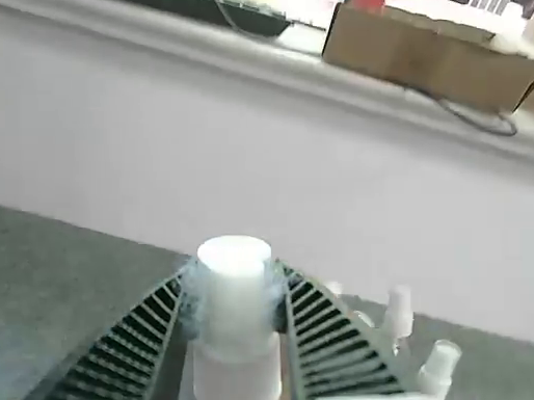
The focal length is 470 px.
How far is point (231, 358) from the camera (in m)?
0.124
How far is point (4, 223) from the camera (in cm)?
54.8
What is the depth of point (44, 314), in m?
0.451
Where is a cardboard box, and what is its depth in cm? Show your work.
Position in the image: (457, 62)
Edges: (425, 91), (446, 20)
Apparent size = sqrt((446 - 425)^2 + (91 - 20)^2) = 74 px
True size: about 6.6 cm
Distance from the camera = focal length * true size / apparent size = 470 * 6.6 / 74 = 41.9 cm
